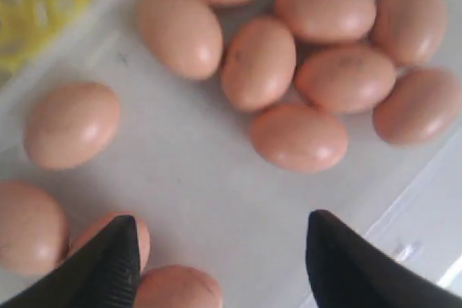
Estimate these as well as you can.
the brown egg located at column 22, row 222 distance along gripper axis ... 7.4 cm
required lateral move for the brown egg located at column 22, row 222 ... left
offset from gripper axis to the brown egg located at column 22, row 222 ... 10.4 cm left / 4.0 cm down
